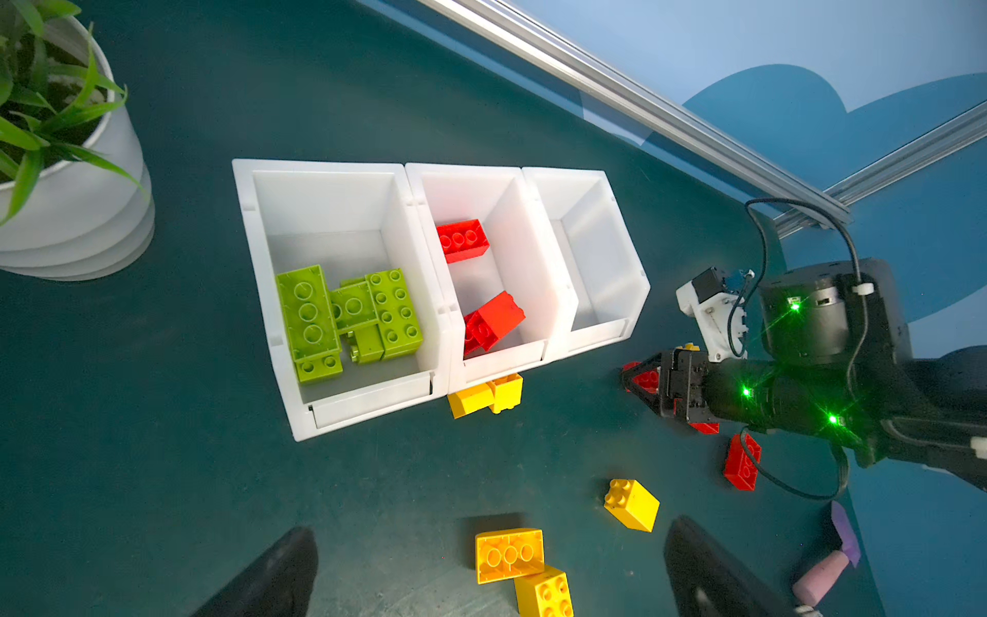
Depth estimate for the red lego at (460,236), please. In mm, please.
357

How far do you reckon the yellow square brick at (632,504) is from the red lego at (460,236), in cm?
30.8

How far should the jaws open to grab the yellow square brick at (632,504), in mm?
52

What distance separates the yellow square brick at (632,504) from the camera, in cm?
34.8

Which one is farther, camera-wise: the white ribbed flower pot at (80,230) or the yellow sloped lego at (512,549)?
yellow sloped lego

